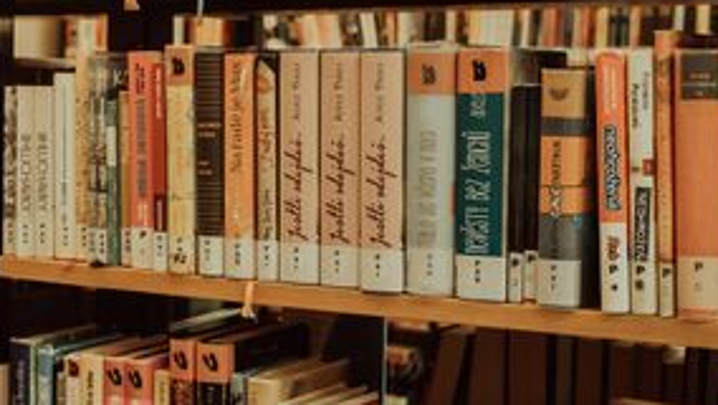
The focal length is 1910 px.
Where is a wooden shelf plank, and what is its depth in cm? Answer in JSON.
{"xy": [448, 310], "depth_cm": 159.9}
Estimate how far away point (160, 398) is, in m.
1.75
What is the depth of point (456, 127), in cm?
160.5
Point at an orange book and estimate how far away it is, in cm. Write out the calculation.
Pixel: (699, 180)
Edges: (699, 51), (699, 317)
Size in the image = 317 - 51 = 266 px
Physical size: about 20.9 cm
Depth = focal length * physical size / size in the image = 1910 * 20.9 / 266 = 150.1 cm
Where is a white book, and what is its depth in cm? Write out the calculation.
Pixel: (643, 180)
Edges: (638, 49), (645, 312)
Size in the image = sqrt((645 - 638)^2 + (312 - 49)^2) = 263 px
Physical size: about 21.0 cm
Depth = focal length * physical size / size in the image = 1910 * 21.0 / 263 = 152.5 cm
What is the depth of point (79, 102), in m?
1.80
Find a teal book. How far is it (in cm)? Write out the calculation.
Pixel: (481, 173)
Edges: (479, 299), (481, 49)
Size in the image = sqrt((481 - 479)^2 + (299 - 49)^2) = 250 px
Physical size: about 20.8 cm
Depth = focal length * physical size / size in the image = 1910 * 20.8 / 250 = 158.9 cm
